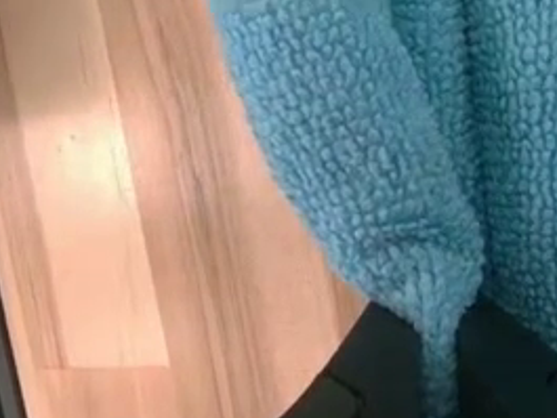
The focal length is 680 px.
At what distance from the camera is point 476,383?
7.3 centimetres

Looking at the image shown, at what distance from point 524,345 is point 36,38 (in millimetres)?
112

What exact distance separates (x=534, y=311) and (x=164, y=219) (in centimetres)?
7.0

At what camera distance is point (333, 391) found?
2.72 inches

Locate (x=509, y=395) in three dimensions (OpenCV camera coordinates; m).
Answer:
(0.023, 0.019, 0.067)

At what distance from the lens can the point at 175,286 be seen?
0.134m

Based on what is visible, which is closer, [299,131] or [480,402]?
[480,402]

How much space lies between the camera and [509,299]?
0.100m

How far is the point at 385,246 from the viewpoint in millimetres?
95

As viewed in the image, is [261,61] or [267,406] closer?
[261,61]

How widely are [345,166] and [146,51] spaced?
0.170ft

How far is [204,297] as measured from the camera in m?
0.131

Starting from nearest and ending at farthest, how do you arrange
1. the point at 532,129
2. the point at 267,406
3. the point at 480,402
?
the point at 480,402, the point at 532,129, the point at 267,406

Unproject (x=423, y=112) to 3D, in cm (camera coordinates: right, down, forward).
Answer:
(2.1, -1.4, 9.5)

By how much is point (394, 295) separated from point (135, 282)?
0.210 ft

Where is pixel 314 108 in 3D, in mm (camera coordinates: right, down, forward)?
(5, -14, 97)

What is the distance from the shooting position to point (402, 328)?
0.086m

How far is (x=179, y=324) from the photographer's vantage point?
5.31 inches

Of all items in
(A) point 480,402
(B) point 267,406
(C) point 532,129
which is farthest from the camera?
(B) point 267,406

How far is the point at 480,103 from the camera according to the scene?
10.0 centimetres

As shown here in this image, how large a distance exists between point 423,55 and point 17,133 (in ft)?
0.300
